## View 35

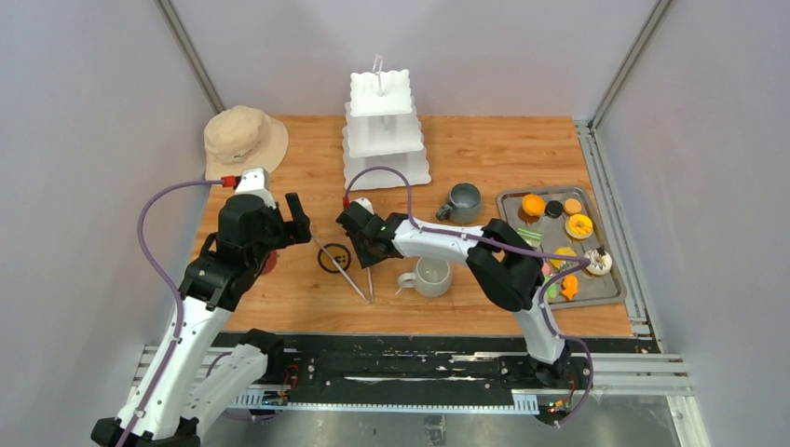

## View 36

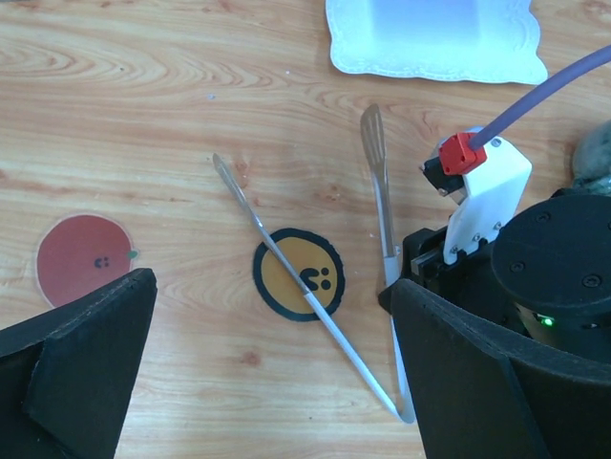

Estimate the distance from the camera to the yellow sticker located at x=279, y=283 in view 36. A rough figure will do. Somewhere near 0.38 m.
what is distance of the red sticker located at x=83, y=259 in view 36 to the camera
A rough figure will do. I'd estimate 0.34 m.
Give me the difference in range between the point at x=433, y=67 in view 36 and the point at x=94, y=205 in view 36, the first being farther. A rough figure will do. It's 0.10 m farther away.
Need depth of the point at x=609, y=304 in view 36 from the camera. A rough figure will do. 0.16 m from the camera.
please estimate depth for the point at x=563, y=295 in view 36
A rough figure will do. 0.16 m or so.
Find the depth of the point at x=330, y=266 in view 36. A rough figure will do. Around 0.39 m.
